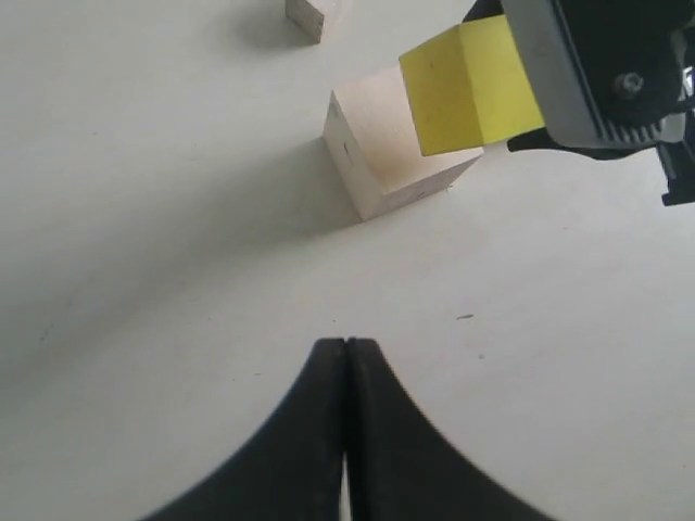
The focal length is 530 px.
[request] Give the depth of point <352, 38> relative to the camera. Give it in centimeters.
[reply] Approximately 45.7 centimeters.
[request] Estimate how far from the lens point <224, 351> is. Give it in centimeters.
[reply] Approximately 38.9 centimeters.
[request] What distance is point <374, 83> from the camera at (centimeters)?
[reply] Approximately 36.3 centimeters.
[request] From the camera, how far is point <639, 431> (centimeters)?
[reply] Approximately 41.6 centimeters.
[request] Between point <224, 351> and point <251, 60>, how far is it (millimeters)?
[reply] Approximately 234 millimeters.
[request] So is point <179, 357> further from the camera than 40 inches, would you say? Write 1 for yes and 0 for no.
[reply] 0
